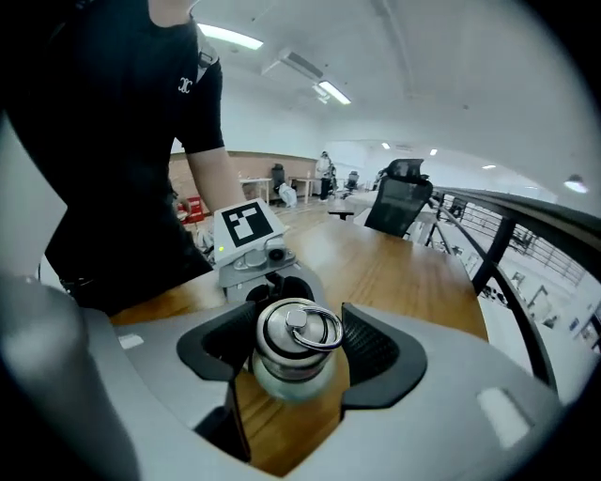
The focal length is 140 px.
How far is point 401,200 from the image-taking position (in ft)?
2.866

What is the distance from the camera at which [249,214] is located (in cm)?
17.3

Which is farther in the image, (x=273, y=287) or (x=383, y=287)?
(x=383, y=287)

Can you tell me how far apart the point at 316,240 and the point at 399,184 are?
2.938ft

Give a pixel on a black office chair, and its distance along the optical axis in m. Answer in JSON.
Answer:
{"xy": [399, 207], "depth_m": 0.884}

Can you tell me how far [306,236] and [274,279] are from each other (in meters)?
0.328

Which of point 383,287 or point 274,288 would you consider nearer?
point 274,288

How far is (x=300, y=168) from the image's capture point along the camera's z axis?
4639 mm

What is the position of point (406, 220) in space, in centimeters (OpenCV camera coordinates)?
(70.0, -10.6, 81.6)

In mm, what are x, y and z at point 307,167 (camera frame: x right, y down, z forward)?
(237, -2472, 4822)

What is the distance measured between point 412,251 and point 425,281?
160 millimetres

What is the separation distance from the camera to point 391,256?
392 millimetres

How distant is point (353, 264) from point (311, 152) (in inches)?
207.99

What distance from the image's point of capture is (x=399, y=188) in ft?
2.947

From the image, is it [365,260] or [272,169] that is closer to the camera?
[365,260]

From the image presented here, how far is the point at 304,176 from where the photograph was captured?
485.2cm

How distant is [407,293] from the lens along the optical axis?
0.258 meters

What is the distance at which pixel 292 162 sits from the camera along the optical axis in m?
4.389

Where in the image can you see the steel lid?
[281, 362]
